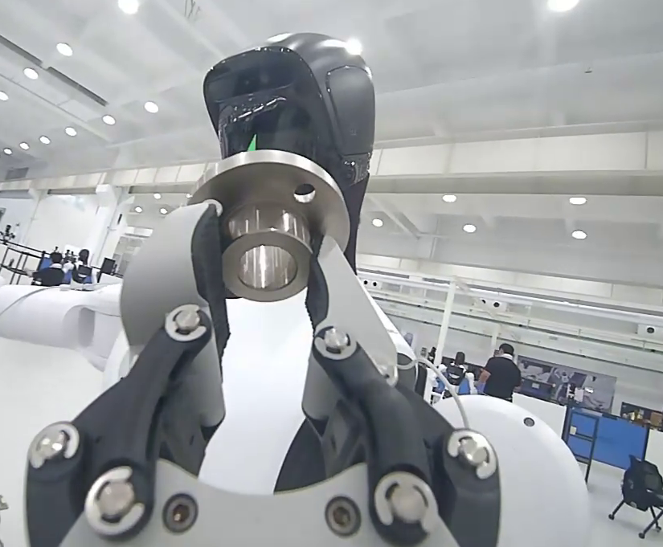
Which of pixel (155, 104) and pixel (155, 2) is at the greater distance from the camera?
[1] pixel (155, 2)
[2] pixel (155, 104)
[2]
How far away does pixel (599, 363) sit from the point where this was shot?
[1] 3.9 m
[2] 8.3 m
[2]
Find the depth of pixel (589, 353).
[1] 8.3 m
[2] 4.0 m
[1]
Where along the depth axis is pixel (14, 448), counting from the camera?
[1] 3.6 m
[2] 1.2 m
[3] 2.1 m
[3]
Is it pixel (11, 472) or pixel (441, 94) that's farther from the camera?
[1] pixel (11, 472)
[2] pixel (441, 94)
[2]
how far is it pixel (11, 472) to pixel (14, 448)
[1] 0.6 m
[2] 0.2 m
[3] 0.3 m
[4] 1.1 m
[3]
